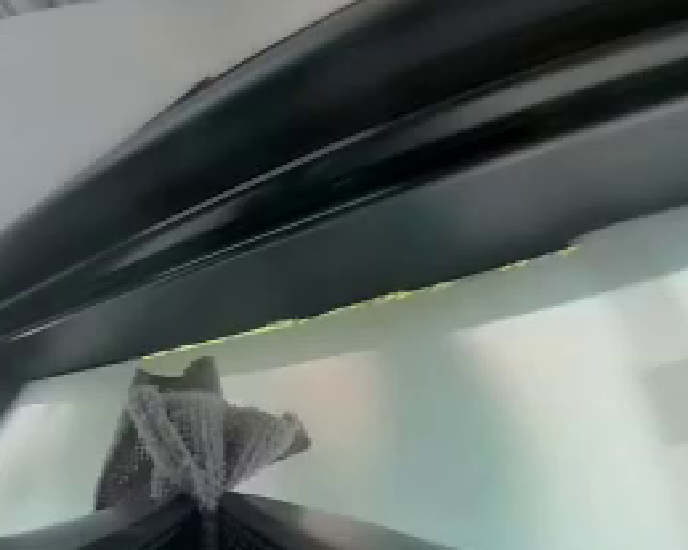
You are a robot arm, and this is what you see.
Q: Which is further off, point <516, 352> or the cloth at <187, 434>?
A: point <516, 352>
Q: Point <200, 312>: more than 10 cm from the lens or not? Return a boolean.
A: True
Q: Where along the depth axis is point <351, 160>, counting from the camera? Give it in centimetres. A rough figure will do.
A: 13
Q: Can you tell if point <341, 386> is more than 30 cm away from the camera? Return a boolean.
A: False
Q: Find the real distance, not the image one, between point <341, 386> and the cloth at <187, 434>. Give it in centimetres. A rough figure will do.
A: 8
